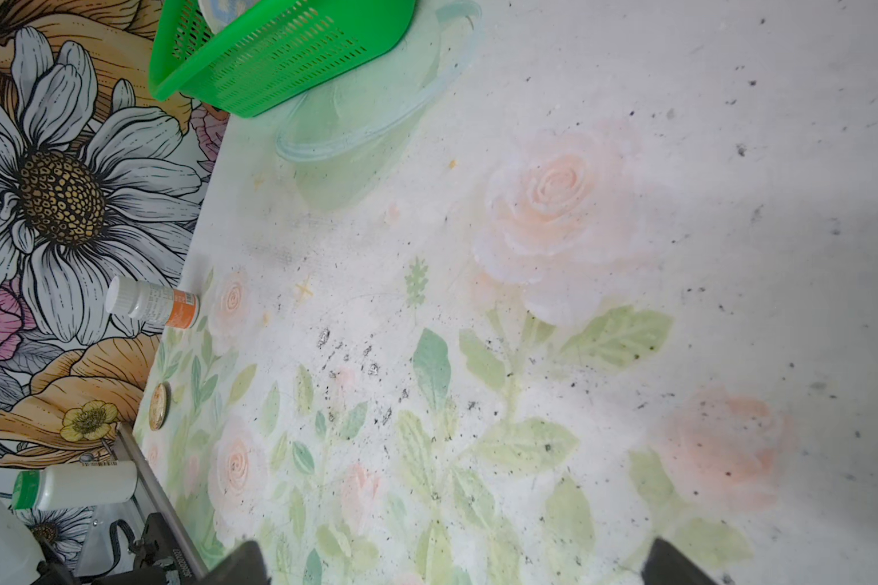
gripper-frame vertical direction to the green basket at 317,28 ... up
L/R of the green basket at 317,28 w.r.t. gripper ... left
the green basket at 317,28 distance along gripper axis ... 33 cm
